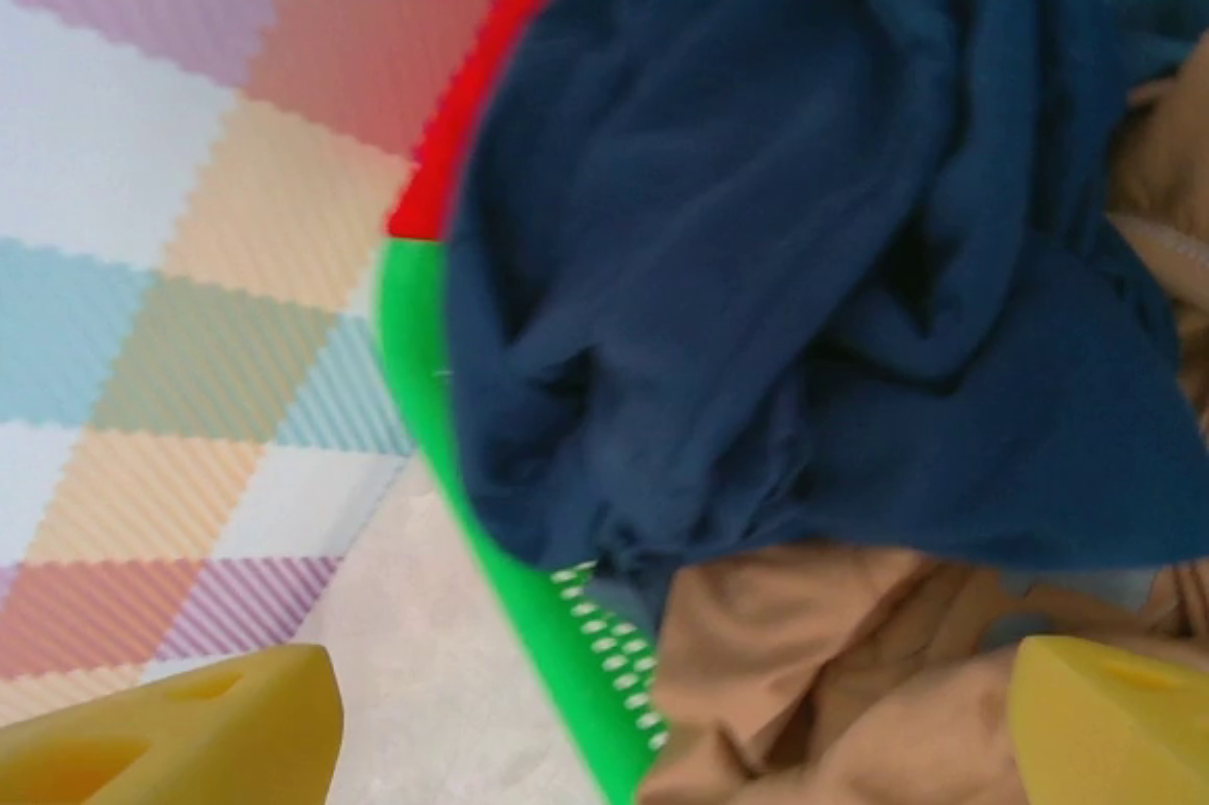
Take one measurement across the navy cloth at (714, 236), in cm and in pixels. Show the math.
Actual span ≈ 15.8 cm
Edges: (451, 258), (1103, 204)
Apparent span = √((1103 − 451)² + (258 − 204)²) = 654 px
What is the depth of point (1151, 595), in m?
0.154
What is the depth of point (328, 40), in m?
0.327
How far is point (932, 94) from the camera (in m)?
0.153
